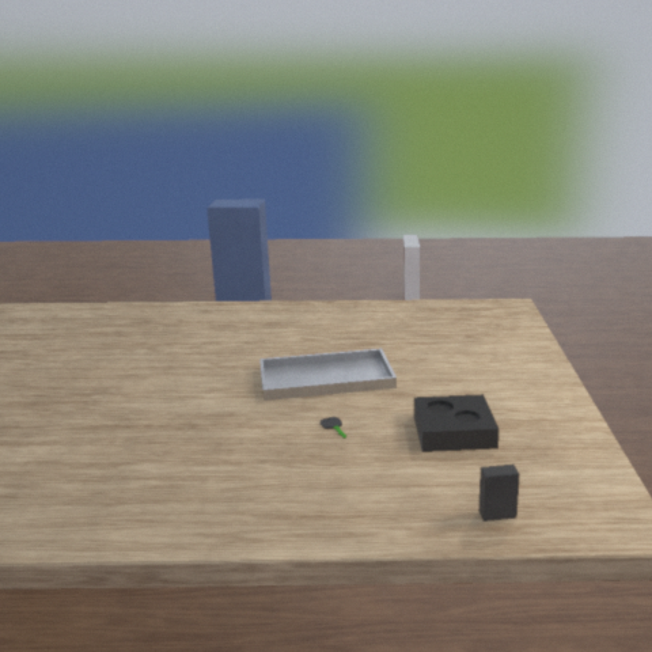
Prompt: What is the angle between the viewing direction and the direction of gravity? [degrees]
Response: 69

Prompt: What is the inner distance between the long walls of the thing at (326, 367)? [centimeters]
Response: 9.8

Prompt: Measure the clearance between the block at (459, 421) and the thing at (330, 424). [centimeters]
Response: 8.7

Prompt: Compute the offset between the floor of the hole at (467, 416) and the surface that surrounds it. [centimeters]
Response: 0.5

